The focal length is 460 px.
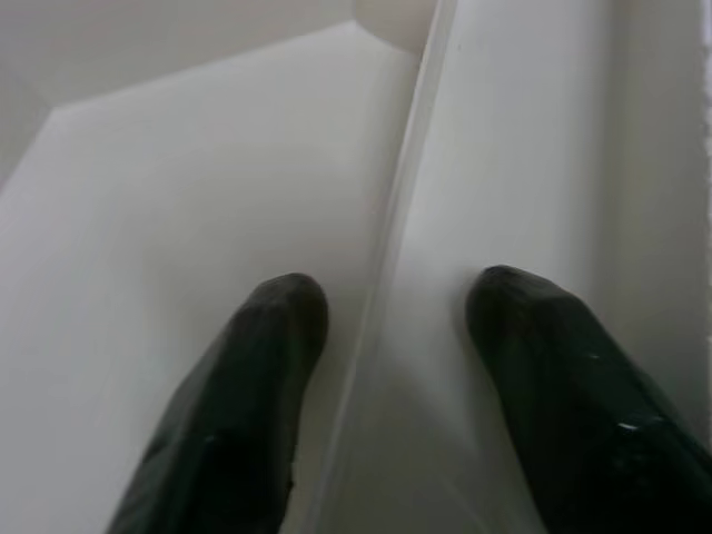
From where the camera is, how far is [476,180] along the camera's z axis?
12.2cm

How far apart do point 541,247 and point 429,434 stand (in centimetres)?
5.3

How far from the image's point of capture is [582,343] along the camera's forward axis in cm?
6.3

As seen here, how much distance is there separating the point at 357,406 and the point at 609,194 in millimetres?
81

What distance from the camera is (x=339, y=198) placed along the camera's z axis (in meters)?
0.129

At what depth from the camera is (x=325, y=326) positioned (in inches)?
3.57

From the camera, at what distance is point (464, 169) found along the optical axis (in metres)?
0.124

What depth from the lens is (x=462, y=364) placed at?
0.098 metres

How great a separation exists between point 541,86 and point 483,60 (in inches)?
0.77

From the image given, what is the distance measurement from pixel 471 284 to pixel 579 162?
0.154 feet

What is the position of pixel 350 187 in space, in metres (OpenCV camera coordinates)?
(-0.002, -0.023, 0.130)

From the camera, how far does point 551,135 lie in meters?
0.127

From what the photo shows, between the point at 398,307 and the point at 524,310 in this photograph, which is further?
the point at 398,307

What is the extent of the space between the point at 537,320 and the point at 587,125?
0.082m

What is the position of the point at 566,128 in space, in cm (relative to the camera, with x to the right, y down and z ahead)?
(5.9, -3.9, 12.7)

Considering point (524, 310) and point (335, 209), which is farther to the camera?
point (335, 209)

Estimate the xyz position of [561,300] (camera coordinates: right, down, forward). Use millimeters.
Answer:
(32, 6, 72)

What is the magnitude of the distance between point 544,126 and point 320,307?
0.087m

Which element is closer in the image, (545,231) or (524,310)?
(524,310)

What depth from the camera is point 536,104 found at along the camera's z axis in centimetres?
13.3

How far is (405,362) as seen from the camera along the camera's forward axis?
0.323ft
